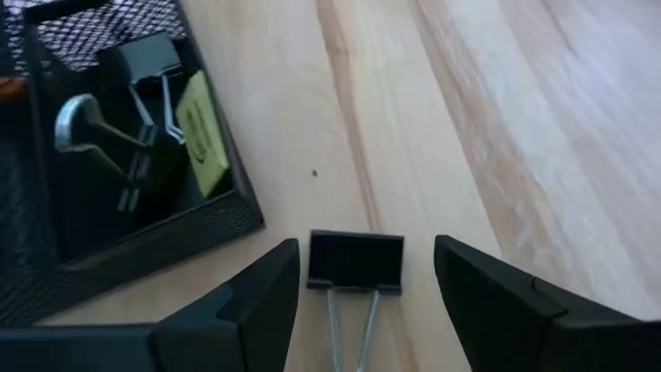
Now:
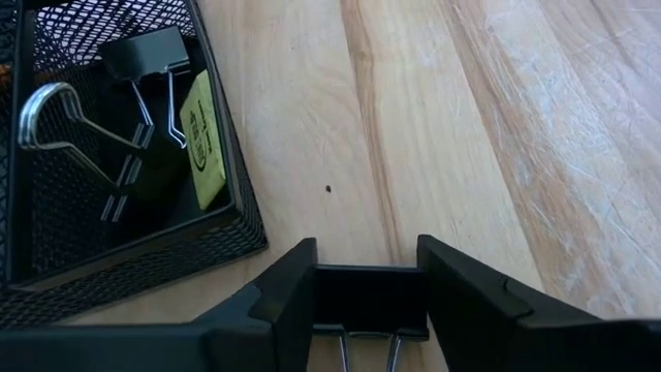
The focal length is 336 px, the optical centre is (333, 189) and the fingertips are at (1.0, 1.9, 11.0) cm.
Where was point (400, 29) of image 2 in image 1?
[371, 25]
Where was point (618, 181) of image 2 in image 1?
[561, 153]
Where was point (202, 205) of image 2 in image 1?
[204, 192]
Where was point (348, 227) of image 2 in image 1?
[333, 205]
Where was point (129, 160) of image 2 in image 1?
[138, 157]
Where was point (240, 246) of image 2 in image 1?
[241, 226]
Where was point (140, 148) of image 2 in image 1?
[147, 146]
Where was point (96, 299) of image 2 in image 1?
[122, 280]
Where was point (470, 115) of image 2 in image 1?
[436, 102]
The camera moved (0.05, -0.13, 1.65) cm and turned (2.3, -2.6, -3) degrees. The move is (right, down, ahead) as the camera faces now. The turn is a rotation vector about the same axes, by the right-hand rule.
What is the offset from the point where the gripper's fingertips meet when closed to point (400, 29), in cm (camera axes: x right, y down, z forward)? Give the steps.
In image 1: (371, 25)
Lens distortion: small
Corrected for the turn = (371, 25) rotated by (-2.3, 2.6, 3) degrees = (394, 43)
Shift in y = 43 − 29 = 14 px
Pixels from centre = 43 − 189 = -146 px
Depth = (focal length × move down − pixels from centre × move ahead) ÷ shift = (336 × (-0.13) − (-146) × 1.65) ÷ 14 = (-43.68 − (-240.9)) ÷ 14 = 197.22 ÷ 14 = 14.1 cm
Right of the camera = (x − centre x) × depth ÷ focal length = (400 − 333) × 14.1 ÷ 336 = 2.8 cm
Down from the camera = (y − centre y) × depth ÷ focal length = (29 − 189) × 14.1 ÷ 336 = -6.7 cm
Offset = (right, down, depth) − fingertips = (2.8, -6.7, 14.1) − (1.0, 1.9, 11.0) = (1.8, -8.6, 3.1) cm
Between the fingers? no
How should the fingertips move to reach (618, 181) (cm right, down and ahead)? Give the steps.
In image 1: (561, 153)
Lens distortion: small
Corrected for the turn = (561, 153) rotated by (-2.3, 2.6, 3) degrees = (585, 178)
Shift in x = 585 − 618 = -33 px
Pixels from centre = 585 − 333 = 252 px
Depth = (focal length × move right − pixels from centre × move ahead) ÷ shift = (336 × 0.05 − 252 × 1.65) ÷ (-33) = (16.8 − 415.8) ÷ (-33) = -399 ÷ (-33) = 12.1 cm
Right of the camera = (x − centre x) × depth ÷ focal length = (618 − 333) × 12.1 ÷ 336 = 10.3 cm
Down from the camera = (y − centre y) × depth ÷ focal length = (181 − 189) × 12.1 ÷ 336 = -0.3 cm
Offset = (right, down, depth) − fingertips = (10.3, -0.3, 12.1) − (1.0, 1.9, 11.0) = (9.3, -2.2, 1.1) cm
Between the fingers? no
